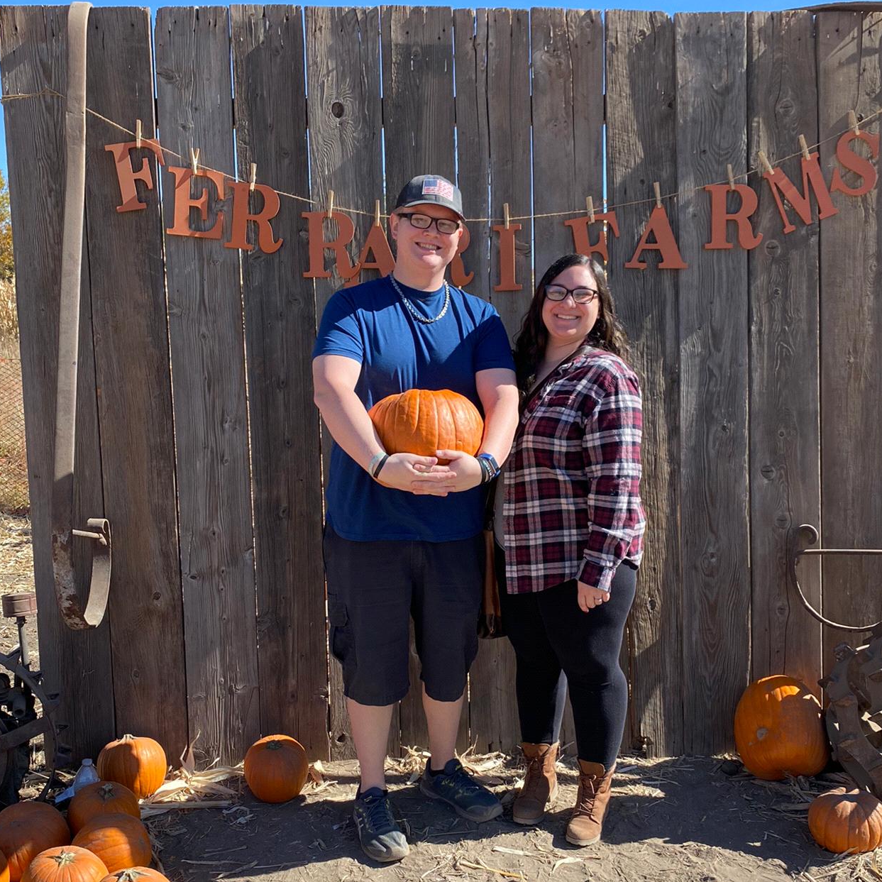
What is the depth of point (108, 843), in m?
3.08
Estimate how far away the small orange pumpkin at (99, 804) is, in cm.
330.9
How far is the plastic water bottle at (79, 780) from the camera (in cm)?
362.9
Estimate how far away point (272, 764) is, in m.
3.68
